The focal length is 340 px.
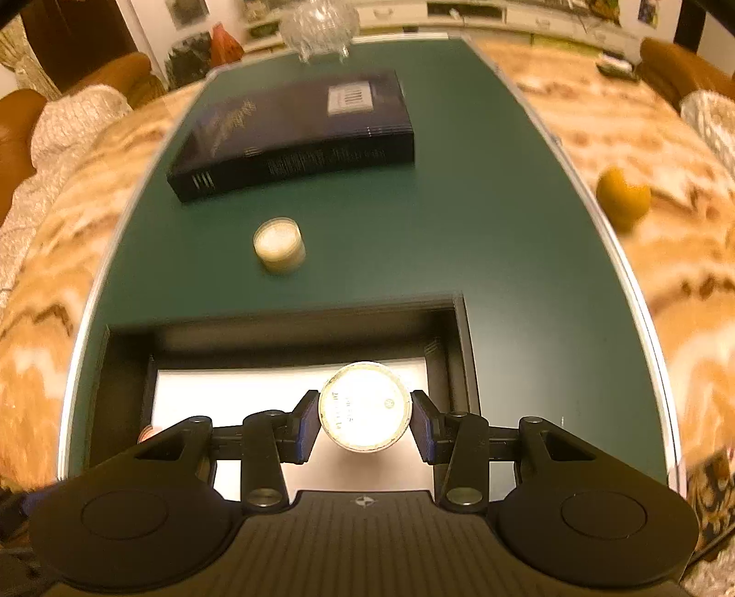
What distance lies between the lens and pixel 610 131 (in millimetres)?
376

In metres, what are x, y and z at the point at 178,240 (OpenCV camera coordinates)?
(-0.205, -0.084, 0.334)

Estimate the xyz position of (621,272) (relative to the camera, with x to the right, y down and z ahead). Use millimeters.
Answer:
(241, -41, 253)

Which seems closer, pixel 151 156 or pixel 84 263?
pixel 84 263

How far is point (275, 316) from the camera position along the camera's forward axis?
0.684 ft

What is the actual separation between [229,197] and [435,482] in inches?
13.74

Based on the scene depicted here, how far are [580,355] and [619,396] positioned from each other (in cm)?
4.9

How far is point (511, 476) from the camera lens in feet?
0.619

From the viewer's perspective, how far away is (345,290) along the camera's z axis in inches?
10.99

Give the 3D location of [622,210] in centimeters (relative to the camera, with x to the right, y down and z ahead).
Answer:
(26.0, -10.7, 26.1)

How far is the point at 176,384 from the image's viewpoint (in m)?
0.255

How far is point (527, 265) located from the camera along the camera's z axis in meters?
0.269

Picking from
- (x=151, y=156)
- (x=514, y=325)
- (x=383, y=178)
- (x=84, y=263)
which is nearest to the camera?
(x=514, y=325)

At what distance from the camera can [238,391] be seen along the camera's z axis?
247 mm

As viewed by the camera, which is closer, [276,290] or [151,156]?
[276,290]

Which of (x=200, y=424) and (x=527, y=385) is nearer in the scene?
(x=200, y=424)

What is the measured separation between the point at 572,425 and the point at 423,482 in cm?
11.6

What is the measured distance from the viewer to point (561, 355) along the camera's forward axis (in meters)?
0.231

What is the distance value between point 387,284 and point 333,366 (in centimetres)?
8.0

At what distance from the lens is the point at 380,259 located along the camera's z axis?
0.947 ft

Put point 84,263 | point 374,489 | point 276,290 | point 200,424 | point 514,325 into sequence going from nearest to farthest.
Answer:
point 200,424, point 374,489, point 514,325, point 276,290, point 84,263

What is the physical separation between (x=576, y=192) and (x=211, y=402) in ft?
1.333

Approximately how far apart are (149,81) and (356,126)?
1564 millimetres
